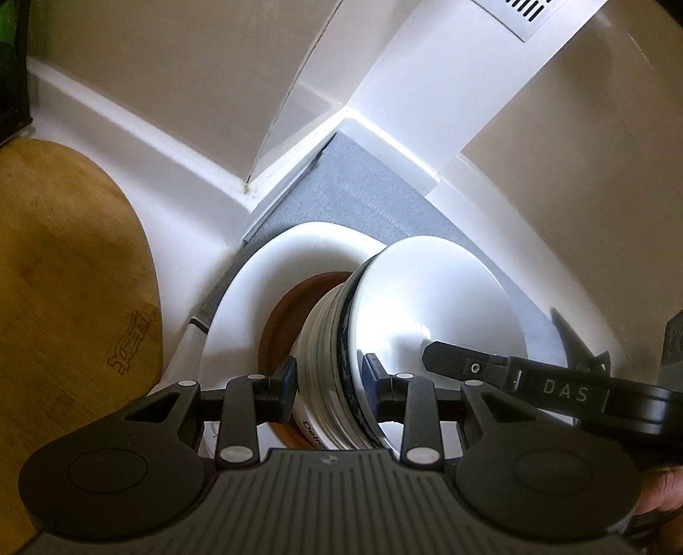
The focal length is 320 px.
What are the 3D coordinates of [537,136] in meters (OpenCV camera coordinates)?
(0.336, -0.245, 0.404)

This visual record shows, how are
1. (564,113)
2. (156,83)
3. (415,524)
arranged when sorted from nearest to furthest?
(415,524)
(156,83)
(564,113)

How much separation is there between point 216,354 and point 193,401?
90mm

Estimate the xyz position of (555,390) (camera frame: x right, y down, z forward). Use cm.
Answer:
(10.2, 4.9, 11.5)

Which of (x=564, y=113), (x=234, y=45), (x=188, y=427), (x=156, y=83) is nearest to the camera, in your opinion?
(x=188, y=427)

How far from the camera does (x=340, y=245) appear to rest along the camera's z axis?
0.804 ft

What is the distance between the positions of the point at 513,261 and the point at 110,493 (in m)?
0.603

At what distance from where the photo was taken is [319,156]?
326mm

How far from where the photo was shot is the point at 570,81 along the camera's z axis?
311mm

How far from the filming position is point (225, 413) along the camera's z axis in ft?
0.253

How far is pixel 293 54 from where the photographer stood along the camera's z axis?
13.4 centimetres

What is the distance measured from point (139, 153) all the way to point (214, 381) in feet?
0.600

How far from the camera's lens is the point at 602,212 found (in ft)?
1.418

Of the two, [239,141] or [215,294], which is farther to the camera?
[215,294]

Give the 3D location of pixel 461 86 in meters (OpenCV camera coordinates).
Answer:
(0.146, -0.226, 0.290)

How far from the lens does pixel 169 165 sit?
20.2 cm

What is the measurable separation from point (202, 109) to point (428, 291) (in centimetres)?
18.9

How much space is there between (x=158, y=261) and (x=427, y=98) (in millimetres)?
331

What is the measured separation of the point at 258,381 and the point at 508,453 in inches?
3.09

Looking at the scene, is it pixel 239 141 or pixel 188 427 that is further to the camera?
pixel 239 141

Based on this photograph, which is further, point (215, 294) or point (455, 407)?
point (215, 294)

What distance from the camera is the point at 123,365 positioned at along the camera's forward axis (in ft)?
0.498

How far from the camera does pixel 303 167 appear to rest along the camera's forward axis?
29.4 centimetres
